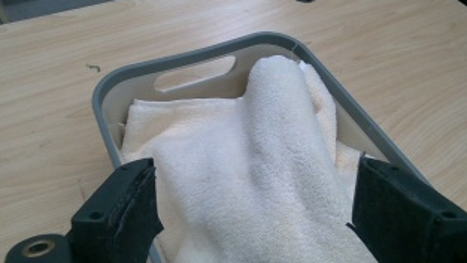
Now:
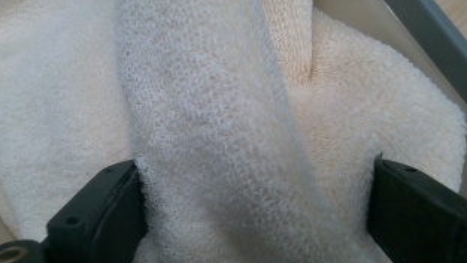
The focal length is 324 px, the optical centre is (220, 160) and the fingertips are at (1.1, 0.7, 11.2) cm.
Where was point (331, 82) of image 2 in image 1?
[346, 171]
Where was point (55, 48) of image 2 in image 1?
[208, 139]
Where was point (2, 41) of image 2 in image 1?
[176, 133]
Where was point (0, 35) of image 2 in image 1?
[174, 131]
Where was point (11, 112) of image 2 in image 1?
[188, 160]
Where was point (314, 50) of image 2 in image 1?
[337, 157]
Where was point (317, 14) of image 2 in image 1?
[338, 142]
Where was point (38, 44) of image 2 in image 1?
[197, 136]
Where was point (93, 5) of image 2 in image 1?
[228, 123]
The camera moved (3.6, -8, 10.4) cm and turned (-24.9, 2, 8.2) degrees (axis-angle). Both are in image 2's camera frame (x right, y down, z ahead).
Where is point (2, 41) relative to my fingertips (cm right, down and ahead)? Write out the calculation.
Same point in image 1: (176, 133)
Lens distortion: small
Without the rotation = (176, 133) rotated by (24.9, -2, -8.2) degrees = (142, -16)
Shift in x = 142 − 2 = 140 px
Pixels from centre = 142 − 220 = -78 px
Depth = (focal length × move right − pixels from centre × move ahead) / shift = (324 × 3.6 − (-78) × 10.4) / 140 = (1166.4 − (-811.2)) / 140 = 1977.6 / 140 = 14.1 cm
Right of the camera ≈ -9.6 cm
Down from the camera ≈ -5.3 cm
From the fingertips = (right, down, depth) − fingertips = (-9.6, -5.3, 14.1) − (1.1, 0.7, 11.2) = (-10.7, -6.0, 2.9) cm
Between the fingers? no
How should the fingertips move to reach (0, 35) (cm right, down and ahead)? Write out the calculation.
Same point in image 1: (174, 131)
Lens distortion: small
Without the rotation = (174, 131) rotated by (24.9, -2, -8.2) degrees = (139, -18)
Shift in x = 139 − 0 = 139 px
Pixels from centre = 139 − 220 = -81 px
Depth = (focal length × move right − pixels from centre × move ahead) / shift = (324 × 3.6 − (-81) × 10.4) / 139 = (1166.4 − (-842.4)) / 139 = 2008.8 / 139 = 14.5 cm
Right of the camera ≈ -10.0 cm
Down from the camera ≈ -5.7 cm
From the fingertips = (right, down, depth) − fingertips = (-10.0, -5.7, 14.5) − (1.1, 0.7, 11.2) = (-11.1, -6.4, 3.3) cm
Between the fingers? no
